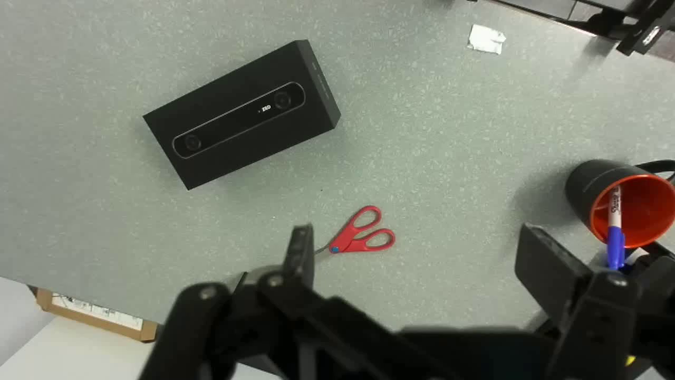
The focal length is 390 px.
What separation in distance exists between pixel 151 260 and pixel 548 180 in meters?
0.60

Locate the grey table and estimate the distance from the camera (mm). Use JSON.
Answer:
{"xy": [447, 132], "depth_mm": 503}

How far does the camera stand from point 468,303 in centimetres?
59.9

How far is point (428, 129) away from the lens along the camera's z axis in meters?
0.50

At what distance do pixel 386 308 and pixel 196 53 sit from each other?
46.2 centimetres

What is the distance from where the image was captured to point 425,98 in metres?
0.49

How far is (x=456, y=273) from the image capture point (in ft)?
1.91

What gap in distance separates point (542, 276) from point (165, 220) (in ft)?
1.86

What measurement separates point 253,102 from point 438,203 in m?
0.28

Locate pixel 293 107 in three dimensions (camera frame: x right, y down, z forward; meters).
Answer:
(-0.051, -0.094, 0.436)

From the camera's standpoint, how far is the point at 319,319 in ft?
0.30

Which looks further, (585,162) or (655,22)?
(585,162)

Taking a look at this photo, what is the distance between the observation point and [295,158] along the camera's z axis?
536mm

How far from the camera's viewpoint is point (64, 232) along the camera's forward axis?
2.040 feet

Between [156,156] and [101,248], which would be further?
[101,248]

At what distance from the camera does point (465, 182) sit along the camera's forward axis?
0.53 meters

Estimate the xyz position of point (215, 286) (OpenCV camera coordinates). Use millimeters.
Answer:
(-35, 27, 111)

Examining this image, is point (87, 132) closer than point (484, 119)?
No
